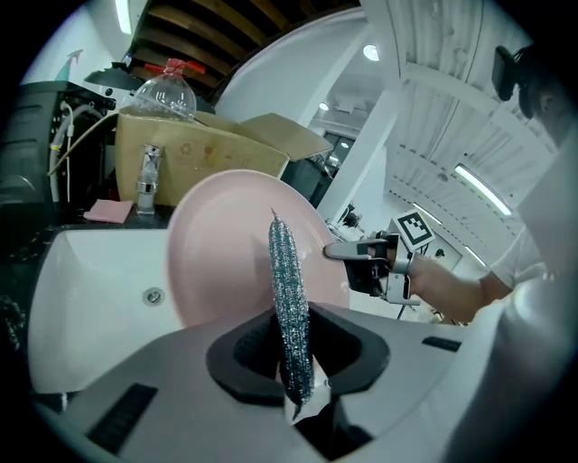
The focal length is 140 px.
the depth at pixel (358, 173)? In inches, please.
49.6 inches

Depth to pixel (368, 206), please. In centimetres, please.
444.7 centimetres

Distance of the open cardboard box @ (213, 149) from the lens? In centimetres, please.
31.6 centimetres

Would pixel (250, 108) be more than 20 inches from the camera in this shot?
Yes

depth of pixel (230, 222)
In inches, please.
5.6 inches

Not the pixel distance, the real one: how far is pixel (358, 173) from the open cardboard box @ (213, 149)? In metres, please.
1.375 metres

